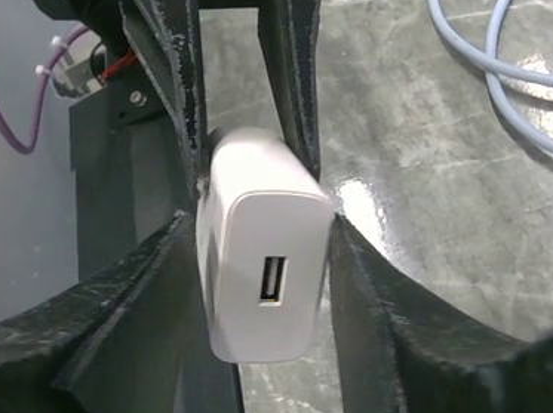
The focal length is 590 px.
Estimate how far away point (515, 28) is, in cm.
36.2
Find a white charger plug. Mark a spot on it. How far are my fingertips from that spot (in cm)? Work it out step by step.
Where the fingertips would meet: pixel (258, 229), depth: about 14.9 cm
White charger plug: pixel (266, 212), depth: about 13.2 cm
Ahead = object depth - fingertip depth = 13.2 - 14.9 = -1.7 cm
Right of the fingertips: about 0.2 cm
Down from the fingertips: about -0.6 cm
Total distance = sqrt(ahead^2 + right^2 + down^2) = sqrt((-1.7)^2 + 0.2^2 + (-0.6)^2) = 1.8 cm
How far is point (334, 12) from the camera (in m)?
0.43
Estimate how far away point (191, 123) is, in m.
0.16
